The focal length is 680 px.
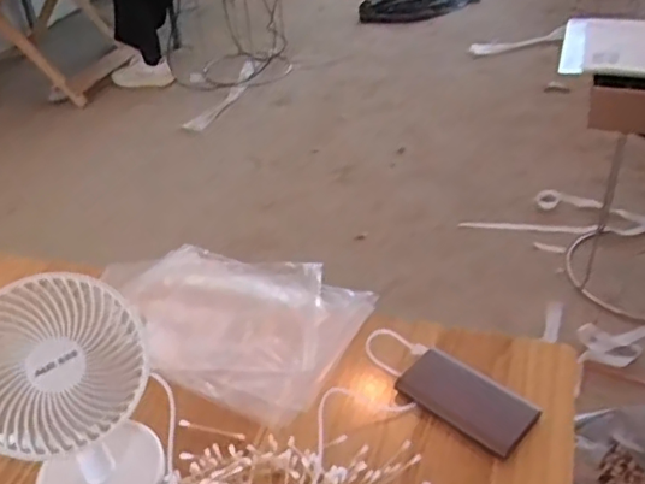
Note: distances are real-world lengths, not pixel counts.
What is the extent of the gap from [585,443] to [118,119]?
6.375 feet

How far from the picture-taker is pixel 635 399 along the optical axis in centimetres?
127.0

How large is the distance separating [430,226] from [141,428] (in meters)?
1.23

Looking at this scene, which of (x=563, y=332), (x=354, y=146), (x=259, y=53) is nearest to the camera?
(x=563, y=332)

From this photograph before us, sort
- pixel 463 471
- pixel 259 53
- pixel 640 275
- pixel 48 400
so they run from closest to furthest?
pixel 48 400 < pixel 463 471 < pixel 640 275 < pixel 259 53

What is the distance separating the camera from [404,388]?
69.0cm

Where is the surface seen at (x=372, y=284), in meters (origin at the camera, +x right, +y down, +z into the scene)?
(0.122, 0.104, 1.662)

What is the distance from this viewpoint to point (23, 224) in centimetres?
174.4

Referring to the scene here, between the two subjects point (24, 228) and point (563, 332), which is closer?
point (563, 332)

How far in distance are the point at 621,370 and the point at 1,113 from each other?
2247mm

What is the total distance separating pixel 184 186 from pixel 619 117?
1.35 metres

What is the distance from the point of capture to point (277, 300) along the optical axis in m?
0.82

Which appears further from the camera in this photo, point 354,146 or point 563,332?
point 354,146

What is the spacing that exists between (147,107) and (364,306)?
187.5cm

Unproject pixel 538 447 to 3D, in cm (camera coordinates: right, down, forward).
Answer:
(20.1, 19.1, 62.9)

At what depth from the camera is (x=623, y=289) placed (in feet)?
5.02

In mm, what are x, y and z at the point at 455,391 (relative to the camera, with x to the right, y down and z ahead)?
(135, 152, 689)

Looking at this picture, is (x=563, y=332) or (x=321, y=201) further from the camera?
(x=321, y=201)

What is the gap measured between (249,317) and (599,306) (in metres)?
0.99

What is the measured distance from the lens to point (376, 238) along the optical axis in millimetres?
1745

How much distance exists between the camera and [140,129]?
236.1 centimetres

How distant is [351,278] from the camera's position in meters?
1.66

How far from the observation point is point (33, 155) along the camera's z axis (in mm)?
2263
